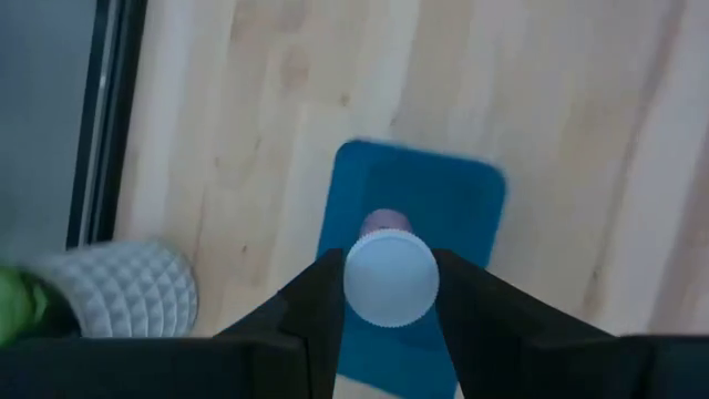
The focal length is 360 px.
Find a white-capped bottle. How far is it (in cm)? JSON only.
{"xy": [389, 277], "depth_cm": 10.0}
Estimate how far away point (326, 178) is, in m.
0.35
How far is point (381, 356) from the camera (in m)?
0.31
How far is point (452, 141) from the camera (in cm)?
31.3
